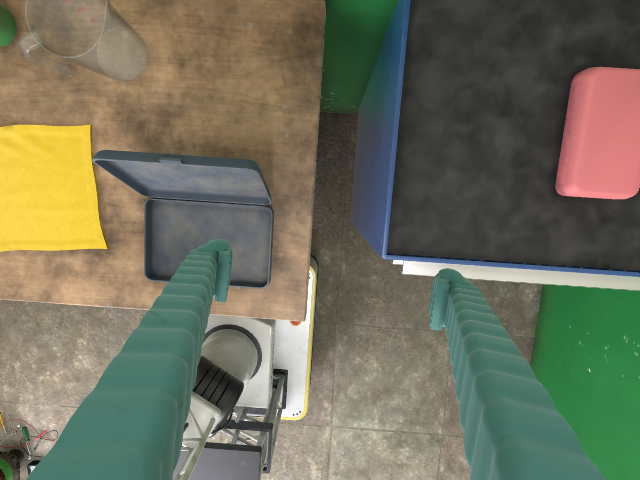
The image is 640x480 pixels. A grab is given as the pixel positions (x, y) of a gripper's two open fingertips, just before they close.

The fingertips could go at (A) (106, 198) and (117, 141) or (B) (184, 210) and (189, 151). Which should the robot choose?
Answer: B

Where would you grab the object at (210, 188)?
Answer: [[162, 151], [176, 209]]

